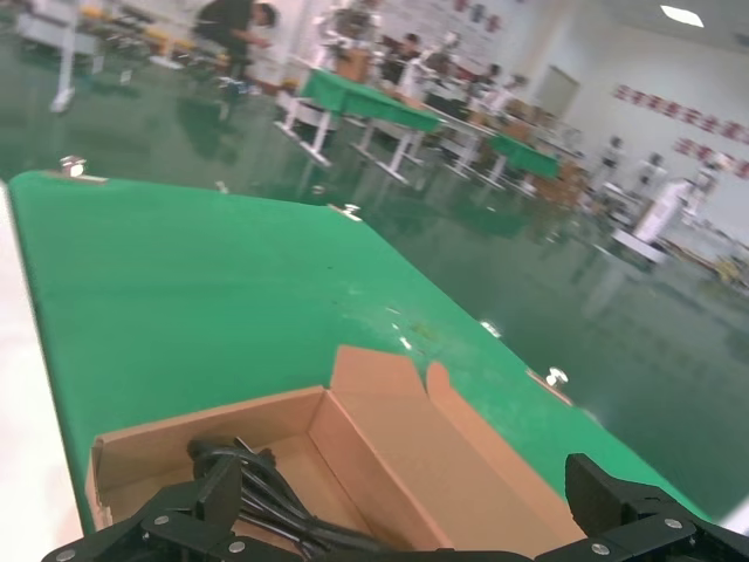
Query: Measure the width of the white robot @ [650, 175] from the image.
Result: 11.8 inches
